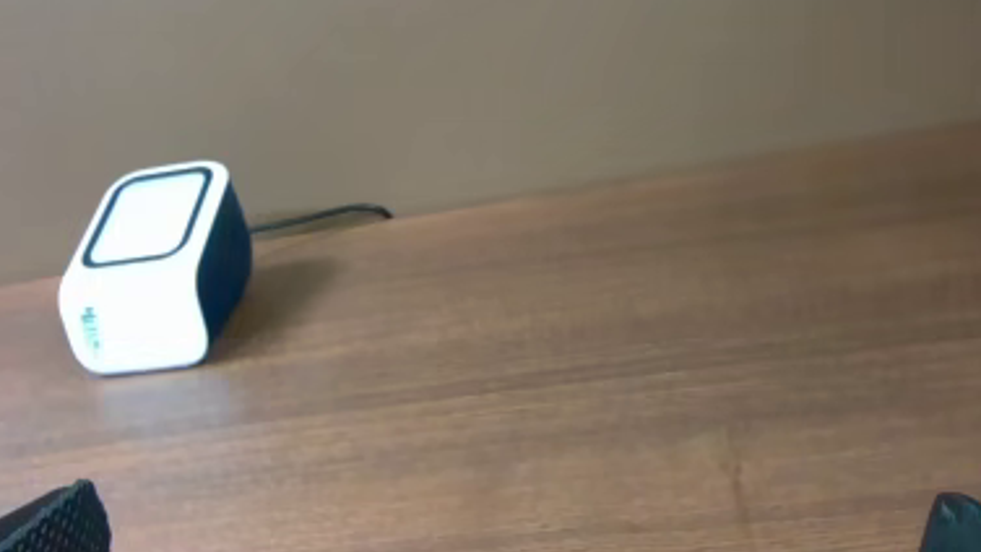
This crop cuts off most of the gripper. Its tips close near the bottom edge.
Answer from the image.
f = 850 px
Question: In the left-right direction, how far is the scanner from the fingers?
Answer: Close to 209 millimetres left.

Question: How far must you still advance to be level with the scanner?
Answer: Roughly 363 millimetres ahead of the tips.

